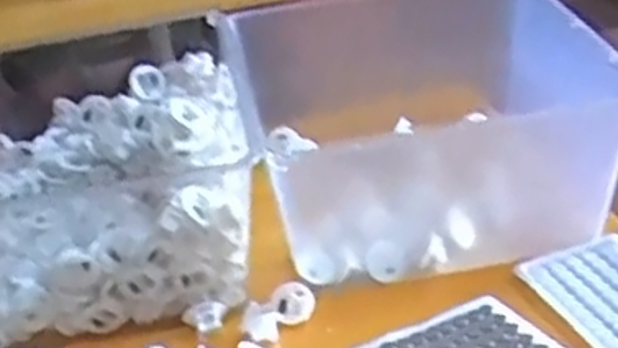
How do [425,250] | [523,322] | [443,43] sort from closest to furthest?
[523,322] < [425,250] < [443,43]

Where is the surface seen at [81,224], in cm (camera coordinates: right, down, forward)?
(-18.8, 4.1, 81.4)

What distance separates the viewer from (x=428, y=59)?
0.937 metres

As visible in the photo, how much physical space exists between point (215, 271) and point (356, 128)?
12.64 inches

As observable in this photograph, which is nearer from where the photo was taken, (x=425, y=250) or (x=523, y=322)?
(x=523, y=322)

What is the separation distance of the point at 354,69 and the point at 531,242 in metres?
0.240

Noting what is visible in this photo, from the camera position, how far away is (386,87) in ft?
3.170

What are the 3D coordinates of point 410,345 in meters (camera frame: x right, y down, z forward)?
(0.069, 0.117, 0.677)

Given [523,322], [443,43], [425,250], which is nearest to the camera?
[523,322]

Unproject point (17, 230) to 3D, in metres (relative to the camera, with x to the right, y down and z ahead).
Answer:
(-0.239, 0.046, 0.806)

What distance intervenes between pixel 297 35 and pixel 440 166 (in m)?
0.184

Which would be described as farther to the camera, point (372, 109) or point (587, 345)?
point (372, 109)

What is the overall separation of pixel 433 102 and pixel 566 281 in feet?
0.944

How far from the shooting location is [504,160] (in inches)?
31.96

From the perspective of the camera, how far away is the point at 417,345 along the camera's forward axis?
26.62 inches

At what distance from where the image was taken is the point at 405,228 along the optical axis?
825 millimetres

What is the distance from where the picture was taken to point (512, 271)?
770mm

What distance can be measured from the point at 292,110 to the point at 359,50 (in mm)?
107

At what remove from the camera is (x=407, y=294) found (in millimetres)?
772

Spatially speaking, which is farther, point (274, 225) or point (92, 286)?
point (274, 225)

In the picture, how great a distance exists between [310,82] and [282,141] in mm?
70

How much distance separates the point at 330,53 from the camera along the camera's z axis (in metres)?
0.927

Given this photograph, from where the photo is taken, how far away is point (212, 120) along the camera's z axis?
842 millimetres
